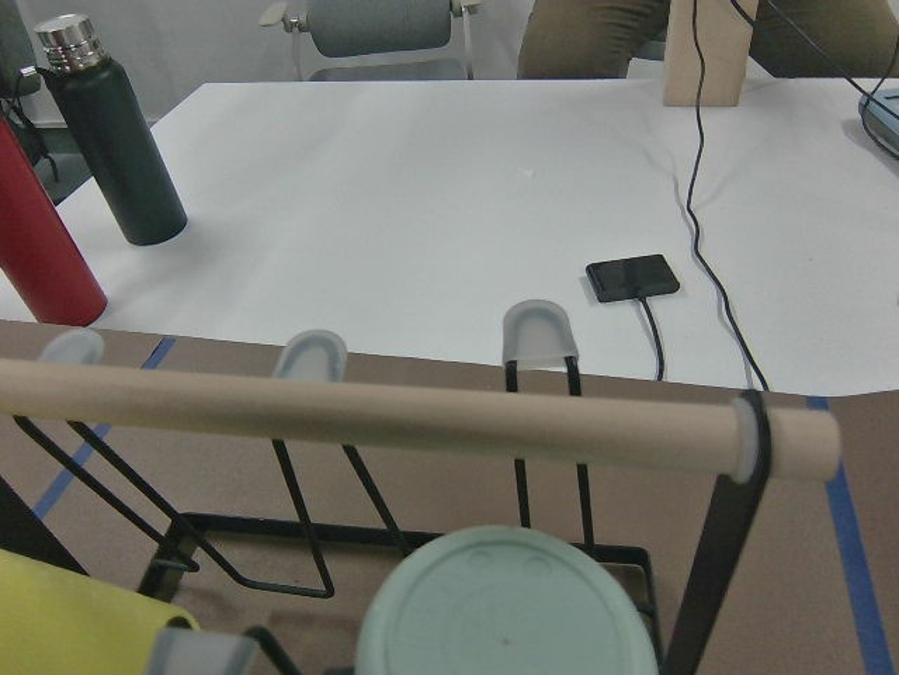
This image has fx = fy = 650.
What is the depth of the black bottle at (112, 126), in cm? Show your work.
Real span ≈ 7.0 cm
Endpoints: (77, 145), (141, 112)
Span in the image = √((141 − 77)² + (145 − 112)²) = 72 px
Depth = focal length × real span ÷ span in the image = 650 × 7.0 ÷ 72 = 63.2 cm
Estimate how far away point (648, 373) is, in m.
0.522
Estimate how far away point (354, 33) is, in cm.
191.2
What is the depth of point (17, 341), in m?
0.459
